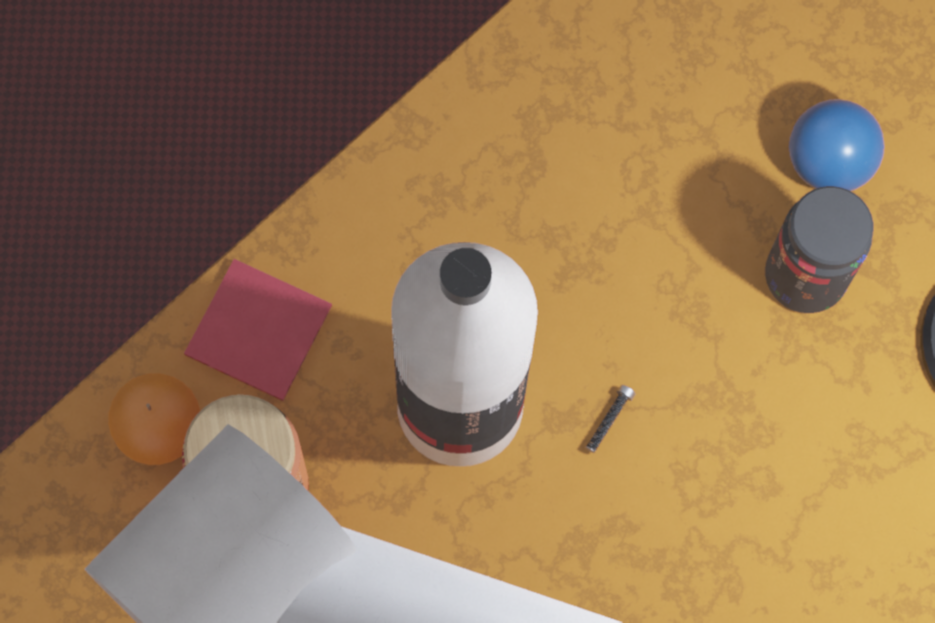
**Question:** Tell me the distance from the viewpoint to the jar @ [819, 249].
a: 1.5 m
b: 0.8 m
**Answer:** a

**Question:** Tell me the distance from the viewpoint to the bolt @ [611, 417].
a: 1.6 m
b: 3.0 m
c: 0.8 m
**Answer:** a

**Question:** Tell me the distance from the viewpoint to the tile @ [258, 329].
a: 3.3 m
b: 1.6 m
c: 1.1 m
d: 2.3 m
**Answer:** b

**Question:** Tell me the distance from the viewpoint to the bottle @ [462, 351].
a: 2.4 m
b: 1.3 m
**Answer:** b

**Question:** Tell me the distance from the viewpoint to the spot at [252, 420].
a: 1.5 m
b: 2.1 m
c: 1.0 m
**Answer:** a

